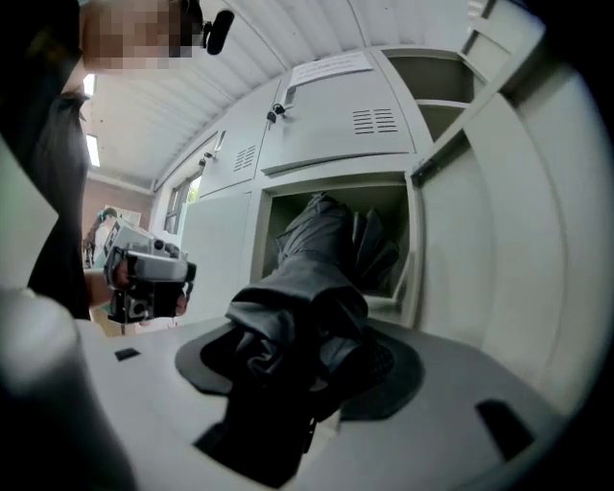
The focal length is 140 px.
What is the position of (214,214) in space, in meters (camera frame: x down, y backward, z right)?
(-0.076, -0.319, -0.217)

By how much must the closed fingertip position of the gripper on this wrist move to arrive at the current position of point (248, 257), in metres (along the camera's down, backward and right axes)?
(-0.030, -0.152, -0.094)

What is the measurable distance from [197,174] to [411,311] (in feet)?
10.850

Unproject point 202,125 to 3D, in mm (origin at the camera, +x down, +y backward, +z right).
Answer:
(-1664, -1417, -1389)

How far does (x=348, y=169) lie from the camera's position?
0.193 m

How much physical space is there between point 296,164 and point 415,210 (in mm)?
194

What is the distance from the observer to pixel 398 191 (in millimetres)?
197

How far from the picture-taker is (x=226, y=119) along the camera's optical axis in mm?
427

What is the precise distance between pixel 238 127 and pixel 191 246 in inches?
15.60

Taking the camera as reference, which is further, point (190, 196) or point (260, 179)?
point (190, 196)

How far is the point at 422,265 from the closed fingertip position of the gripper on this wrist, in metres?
0.149

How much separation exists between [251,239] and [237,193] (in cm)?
12.7

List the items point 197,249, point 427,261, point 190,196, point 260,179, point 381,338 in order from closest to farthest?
point 381,338
point 427,261
point 260,179
point 197,249
point 190,196

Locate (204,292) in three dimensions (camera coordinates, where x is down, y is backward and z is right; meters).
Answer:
(0.115, -0.300, -0.236)

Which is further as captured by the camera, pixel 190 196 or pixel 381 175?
pixel 190 196

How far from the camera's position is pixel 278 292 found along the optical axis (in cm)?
9.1

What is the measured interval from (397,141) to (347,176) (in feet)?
0.306

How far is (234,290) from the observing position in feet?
0.865

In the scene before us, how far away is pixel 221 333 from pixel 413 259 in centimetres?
19.5

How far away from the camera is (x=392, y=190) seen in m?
0.200

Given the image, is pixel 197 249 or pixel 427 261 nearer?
pixel 427 261

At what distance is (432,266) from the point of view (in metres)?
0.122

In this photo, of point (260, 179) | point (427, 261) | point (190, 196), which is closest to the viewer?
point (427, 261)

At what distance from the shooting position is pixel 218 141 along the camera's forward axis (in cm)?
41.2

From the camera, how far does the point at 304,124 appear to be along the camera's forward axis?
22.9cm

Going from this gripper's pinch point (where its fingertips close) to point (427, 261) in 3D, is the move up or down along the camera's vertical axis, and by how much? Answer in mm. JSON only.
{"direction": "up", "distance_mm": 35}

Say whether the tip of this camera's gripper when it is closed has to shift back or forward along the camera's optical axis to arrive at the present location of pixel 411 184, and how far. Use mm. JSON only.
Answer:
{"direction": "forward", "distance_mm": 42}
